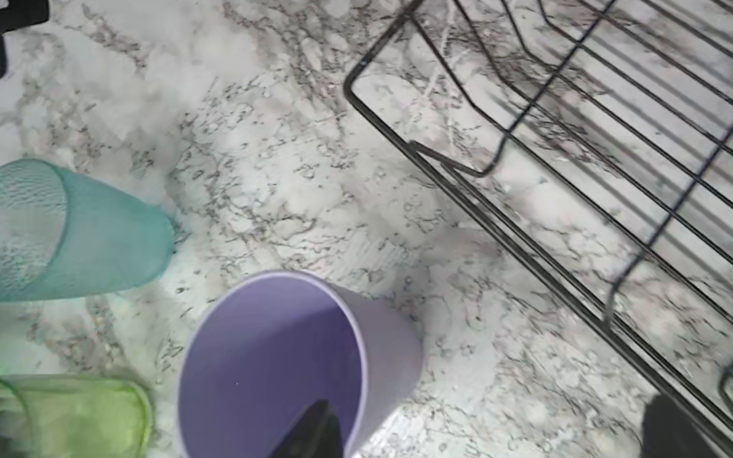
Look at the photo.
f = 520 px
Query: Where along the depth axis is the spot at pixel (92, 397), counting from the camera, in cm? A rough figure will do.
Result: 38 cm.
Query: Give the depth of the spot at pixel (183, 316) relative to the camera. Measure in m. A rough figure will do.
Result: 0.42 m.
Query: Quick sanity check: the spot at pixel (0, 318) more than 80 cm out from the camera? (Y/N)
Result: N.
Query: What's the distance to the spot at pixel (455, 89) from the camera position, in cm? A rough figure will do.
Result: 36 cm.
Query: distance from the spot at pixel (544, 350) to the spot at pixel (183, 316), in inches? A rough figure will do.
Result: 10 in.
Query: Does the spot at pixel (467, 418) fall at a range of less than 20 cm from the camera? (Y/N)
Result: N.
